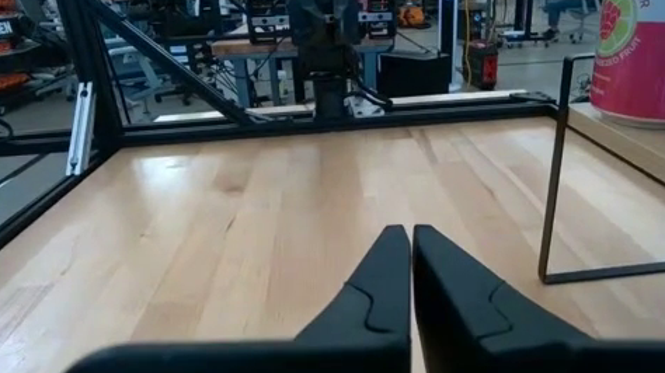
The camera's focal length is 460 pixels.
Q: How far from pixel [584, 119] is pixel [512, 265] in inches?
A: 5.8 inches
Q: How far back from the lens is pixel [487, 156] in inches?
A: 23.6 inches
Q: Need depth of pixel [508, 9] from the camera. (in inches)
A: 195.7 inches
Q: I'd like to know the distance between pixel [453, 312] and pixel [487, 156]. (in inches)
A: 22.2 inches
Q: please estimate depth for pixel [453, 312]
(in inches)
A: 2.8 inches
